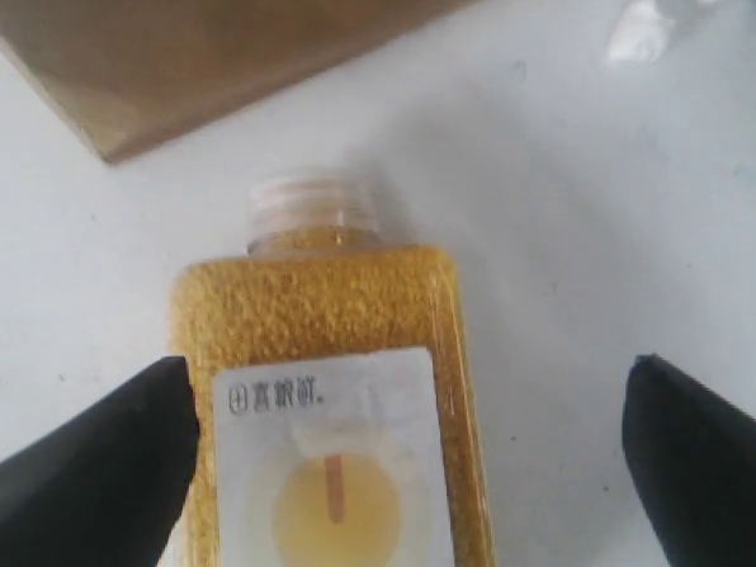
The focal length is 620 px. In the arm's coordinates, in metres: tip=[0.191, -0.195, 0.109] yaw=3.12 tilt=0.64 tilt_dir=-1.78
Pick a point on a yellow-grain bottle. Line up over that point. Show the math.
Yellow-grain bottle: at (324, 326)
Where the gripper would land: (386, 402)
Gap right in the picture: about -0.016 m
Gap up in the picture: about 0.020 m
Picture right, in the arm's axes = (cos(yaw), sin(yaw)) = (cos(3.12), sin(3.12)) = (-1.000, 0.022)
Picture up, in the arm's axes = (-sin(yaw), cos(yaw)) = (-0.022, -1.000)
Move = gap right * picture right + gap up * picture up = -0.016 * (-1.000, 0.022) + 0.020 * (-0.022, -1.000) = (0.016, -0.020) m
Goal = tip + move = (0.191, -0.195) + (0.016, -0.020) = (0.207, -0.215) m
Distance to move = sqrt(0.016^2 + (-0.020)^2) = 0.026 m
Already lined up (within 0.02 m)? 0.026 >= 0.02, so no
